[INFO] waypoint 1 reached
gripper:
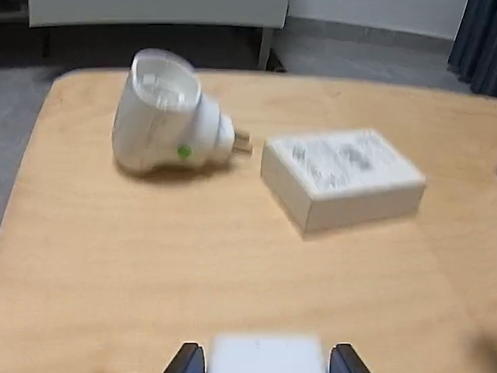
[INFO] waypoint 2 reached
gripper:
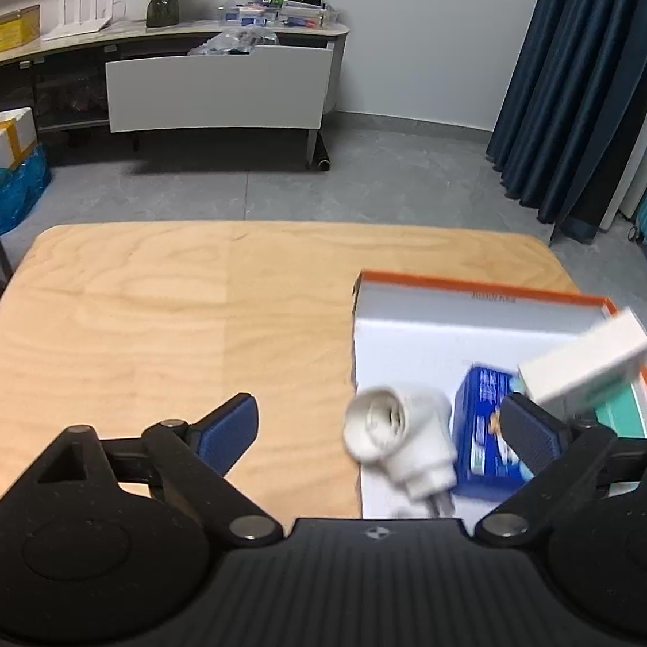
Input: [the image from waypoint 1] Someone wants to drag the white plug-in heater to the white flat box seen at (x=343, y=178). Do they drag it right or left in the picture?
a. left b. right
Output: b. right
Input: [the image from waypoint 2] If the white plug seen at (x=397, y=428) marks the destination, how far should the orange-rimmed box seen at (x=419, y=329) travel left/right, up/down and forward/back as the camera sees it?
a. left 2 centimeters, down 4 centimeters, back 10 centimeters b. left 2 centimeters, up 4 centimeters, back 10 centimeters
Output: a. left 2 centimeters, down 4 centimeters, back 10 centimeters
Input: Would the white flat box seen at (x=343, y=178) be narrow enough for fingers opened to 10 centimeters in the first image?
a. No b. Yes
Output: b. Yes
